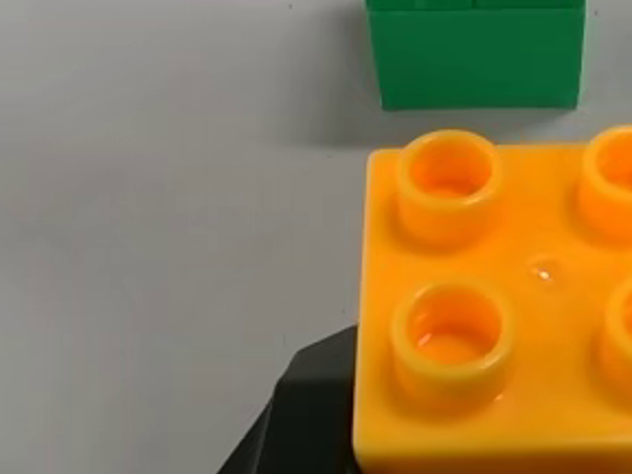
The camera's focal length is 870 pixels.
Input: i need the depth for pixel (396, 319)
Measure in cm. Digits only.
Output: 6.7
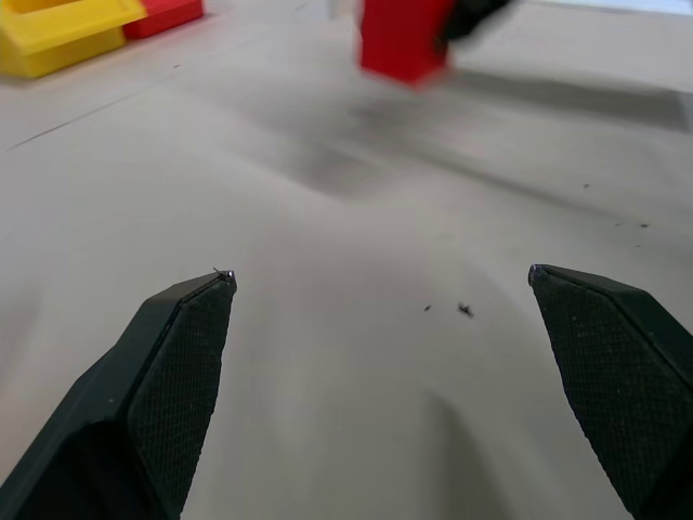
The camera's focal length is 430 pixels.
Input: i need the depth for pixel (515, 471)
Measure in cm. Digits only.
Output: 11.5
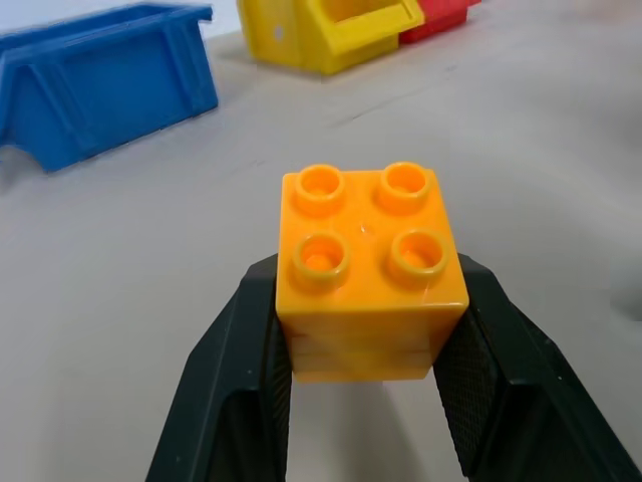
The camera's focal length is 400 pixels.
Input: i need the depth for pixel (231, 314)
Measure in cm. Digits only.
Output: 6.9
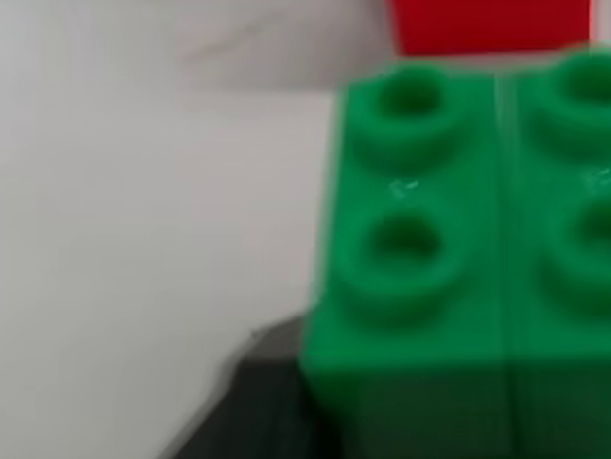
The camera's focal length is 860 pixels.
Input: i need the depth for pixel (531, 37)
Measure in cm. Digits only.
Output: 13.0
